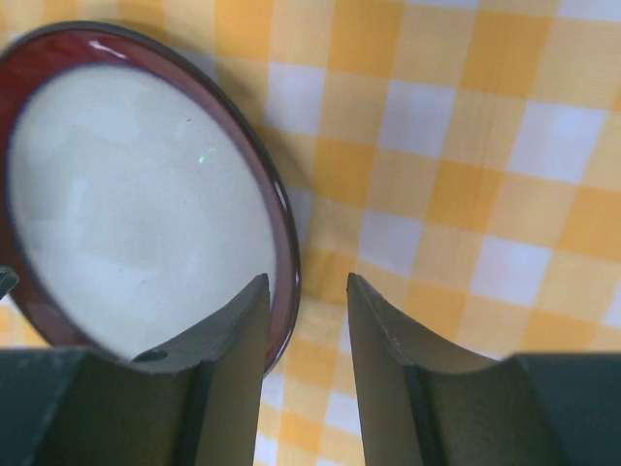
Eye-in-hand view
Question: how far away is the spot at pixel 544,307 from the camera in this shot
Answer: 15.7 centimeters

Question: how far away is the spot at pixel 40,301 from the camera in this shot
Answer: 24.4 centimeters

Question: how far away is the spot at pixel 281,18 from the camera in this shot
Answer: 15.1 centimeters

